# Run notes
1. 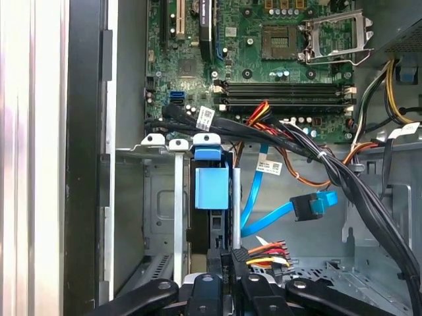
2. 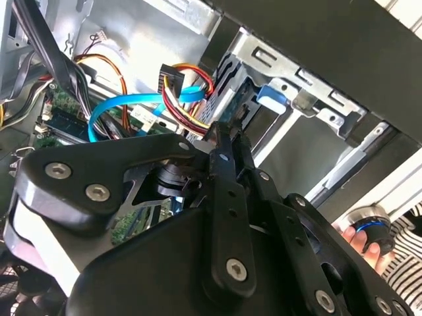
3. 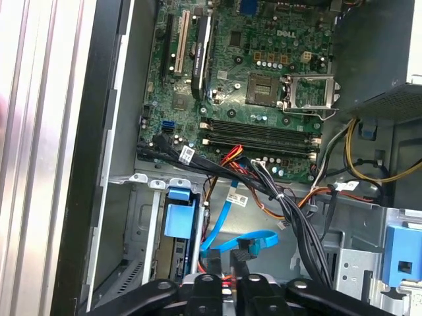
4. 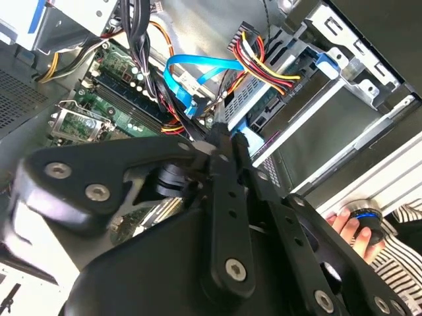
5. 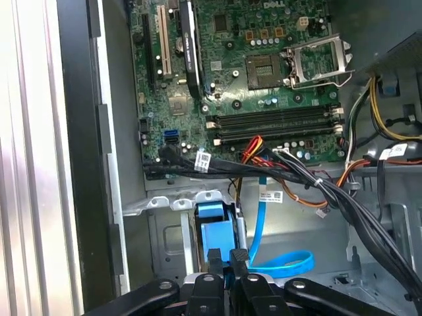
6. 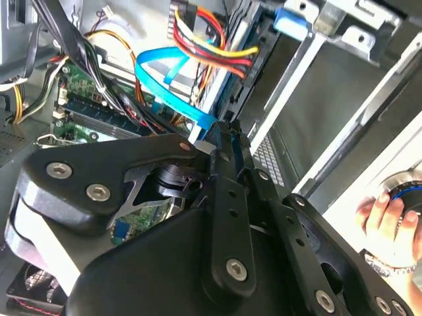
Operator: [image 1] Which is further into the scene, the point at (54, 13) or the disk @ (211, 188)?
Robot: point at (54, 13)
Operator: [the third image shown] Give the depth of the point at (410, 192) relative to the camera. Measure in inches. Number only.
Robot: 12.7
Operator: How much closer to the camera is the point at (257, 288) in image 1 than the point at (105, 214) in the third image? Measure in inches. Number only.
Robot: 6.7
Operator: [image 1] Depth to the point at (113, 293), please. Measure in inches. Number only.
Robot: 6.2
